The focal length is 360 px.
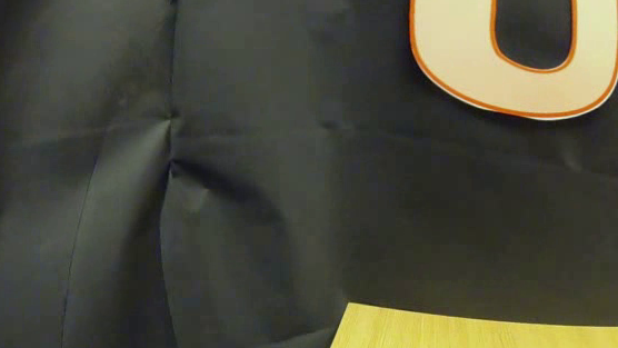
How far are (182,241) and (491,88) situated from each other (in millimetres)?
396

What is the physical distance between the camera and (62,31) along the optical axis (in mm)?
326

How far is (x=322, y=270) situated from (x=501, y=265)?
19.5cm

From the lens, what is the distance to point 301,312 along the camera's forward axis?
1.321 ft

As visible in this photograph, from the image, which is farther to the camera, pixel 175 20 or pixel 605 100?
pixel 175 20

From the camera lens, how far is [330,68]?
1.057 feet

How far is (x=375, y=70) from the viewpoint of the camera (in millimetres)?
310

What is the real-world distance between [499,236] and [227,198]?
293 mm

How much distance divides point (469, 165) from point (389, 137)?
0.260ft

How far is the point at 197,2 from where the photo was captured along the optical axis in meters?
0.34

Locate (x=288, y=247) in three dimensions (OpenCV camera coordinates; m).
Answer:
(-0.023, 0.092, 0.386)

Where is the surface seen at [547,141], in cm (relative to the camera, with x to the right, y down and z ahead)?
(21.5, -4.2, 27.1)

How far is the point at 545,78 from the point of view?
0.26 m

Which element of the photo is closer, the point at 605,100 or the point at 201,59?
the point at 605,100

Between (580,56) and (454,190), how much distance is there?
19.7 centimetres

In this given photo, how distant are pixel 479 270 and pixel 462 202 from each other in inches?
3.40

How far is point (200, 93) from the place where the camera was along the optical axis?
36.9cm

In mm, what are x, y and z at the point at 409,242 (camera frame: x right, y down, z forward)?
(101, 77, 341)

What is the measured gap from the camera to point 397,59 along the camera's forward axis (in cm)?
30.1

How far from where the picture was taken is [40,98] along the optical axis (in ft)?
1.12

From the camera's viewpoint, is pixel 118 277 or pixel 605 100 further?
pixel 118 277
